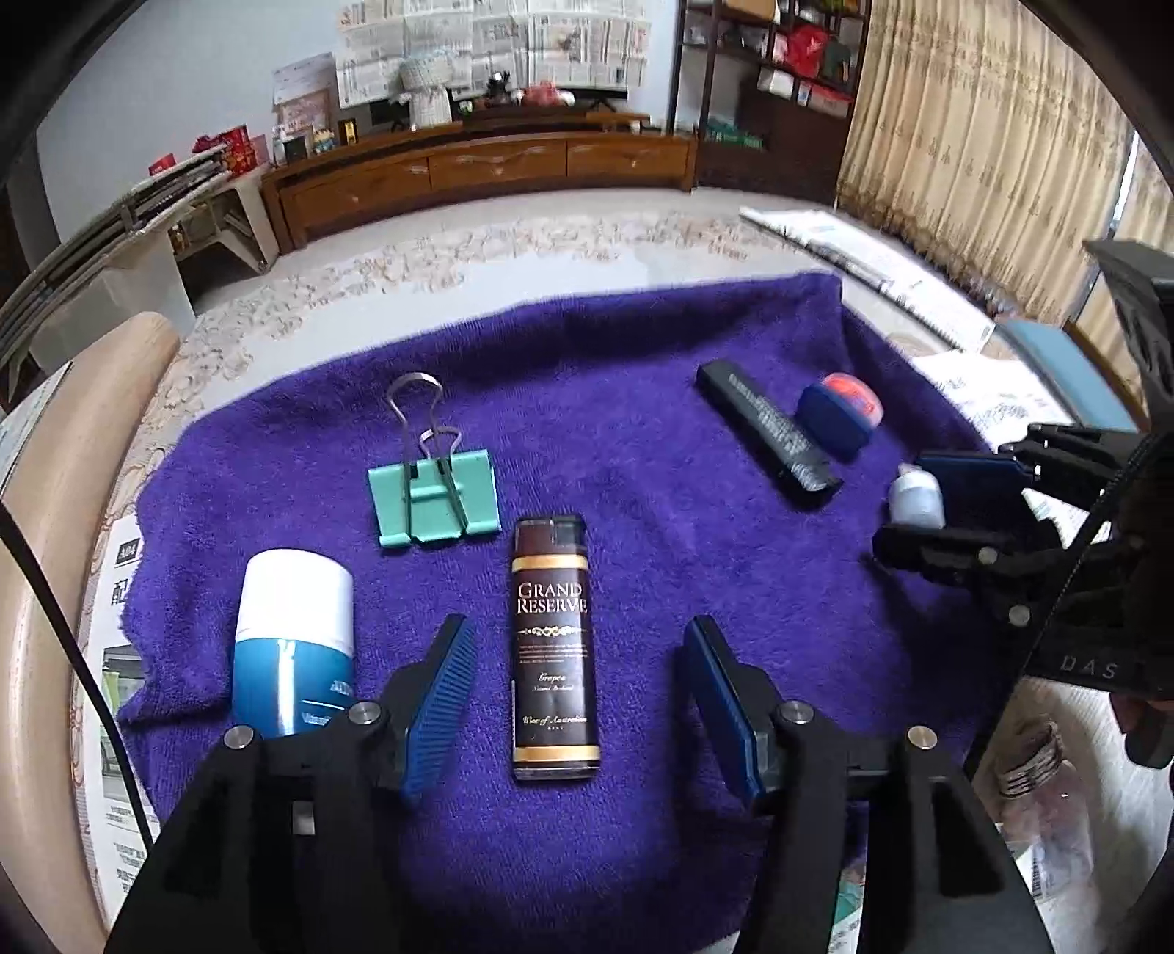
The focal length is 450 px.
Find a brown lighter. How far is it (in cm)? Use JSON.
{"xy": [552, 654], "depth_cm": 11.5}
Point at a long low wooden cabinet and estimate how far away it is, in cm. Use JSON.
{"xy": [484, 164], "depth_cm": 135.7}
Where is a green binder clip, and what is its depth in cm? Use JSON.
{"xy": [435, 498], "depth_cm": 13.9}
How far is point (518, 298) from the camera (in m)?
0.24
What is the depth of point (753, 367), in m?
0.20
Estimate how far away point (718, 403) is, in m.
0.18
